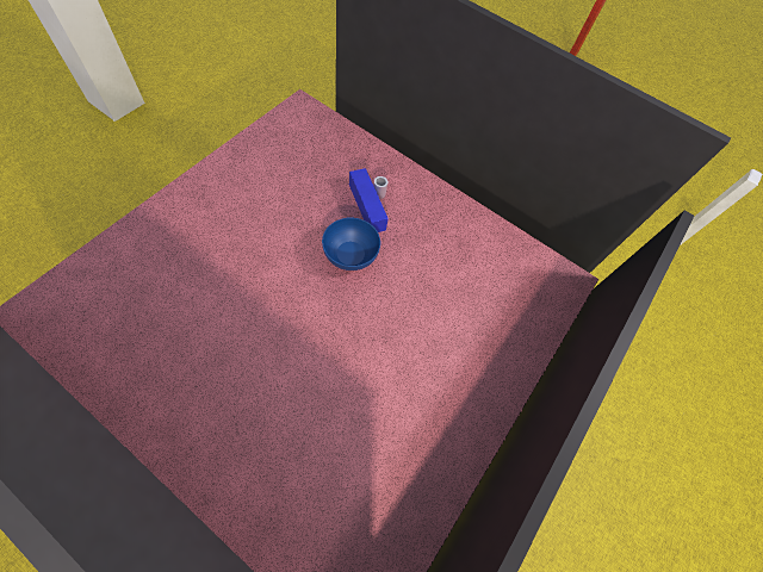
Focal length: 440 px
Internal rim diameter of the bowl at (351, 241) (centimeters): 12.5 centimeters
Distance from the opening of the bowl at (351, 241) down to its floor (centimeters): 5.0 centimeters
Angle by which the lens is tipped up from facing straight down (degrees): 28 degrees
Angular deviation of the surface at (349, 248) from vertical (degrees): 89 degrees
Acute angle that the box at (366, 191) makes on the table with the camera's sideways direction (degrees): 70 degrees
